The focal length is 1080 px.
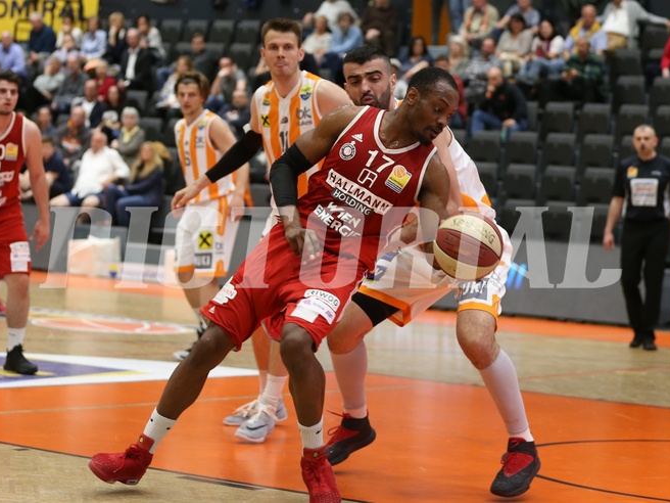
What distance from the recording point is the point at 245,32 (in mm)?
20123

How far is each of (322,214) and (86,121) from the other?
1565 centimetres

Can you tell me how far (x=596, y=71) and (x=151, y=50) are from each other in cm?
856

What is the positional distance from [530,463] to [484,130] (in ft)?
37.6

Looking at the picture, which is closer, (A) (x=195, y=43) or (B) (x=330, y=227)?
(B) (x=330, y=227)

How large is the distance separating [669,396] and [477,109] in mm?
8696

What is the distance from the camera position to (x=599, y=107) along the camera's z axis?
15261mm

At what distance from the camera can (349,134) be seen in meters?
4.65

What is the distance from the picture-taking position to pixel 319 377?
14.5ft

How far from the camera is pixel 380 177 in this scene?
15.0ft

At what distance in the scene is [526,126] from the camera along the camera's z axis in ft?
52.1

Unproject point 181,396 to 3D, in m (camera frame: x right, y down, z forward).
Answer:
(-0.65, 0.61, 4.55)

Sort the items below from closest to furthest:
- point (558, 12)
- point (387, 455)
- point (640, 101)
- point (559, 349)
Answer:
point (387, 455), point (559, 349), point (640, 101), point (558, 12)

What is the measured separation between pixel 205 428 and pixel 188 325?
5.51 metres

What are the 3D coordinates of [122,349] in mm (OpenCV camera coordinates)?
(-1823, 835, 9233)

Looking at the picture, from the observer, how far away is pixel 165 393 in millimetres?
4577

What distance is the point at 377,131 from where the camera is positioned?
15.2 feet

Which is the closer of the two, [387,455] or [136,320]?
[387,455]

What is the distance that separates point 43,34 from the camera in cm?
2226

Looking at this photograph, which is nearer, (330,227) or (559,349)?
(330,227)

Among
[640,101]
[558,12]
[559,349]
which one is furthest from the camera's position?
[558,12]

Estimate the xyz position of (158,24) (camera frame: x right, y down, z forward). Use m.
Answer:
(-3.64, -4.70, 22.31)

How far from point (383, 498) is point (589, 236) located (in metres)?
9.40
